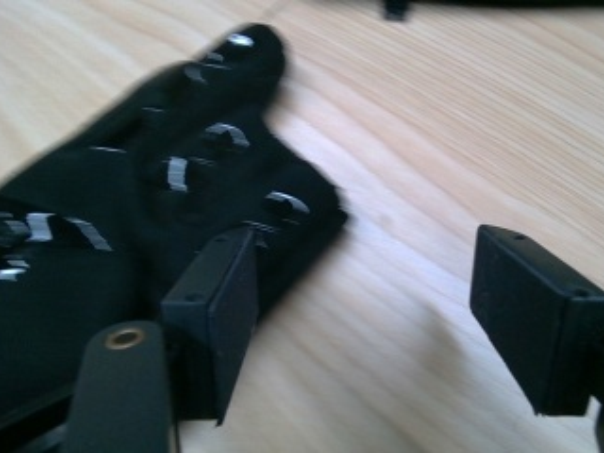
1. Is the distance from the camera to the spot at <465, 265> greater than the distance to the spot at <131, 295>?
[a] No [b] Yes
[b] Yes
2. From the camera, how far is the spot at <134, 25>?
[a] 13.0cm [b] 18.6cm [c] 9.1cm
[b] 18.6cm
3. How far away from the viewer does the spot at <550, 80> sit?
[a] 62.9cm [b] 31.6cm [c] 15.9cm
[c] 15.9cm
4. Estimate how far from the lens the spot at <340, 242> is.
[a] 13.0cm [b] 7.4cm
[a] 13.0cm
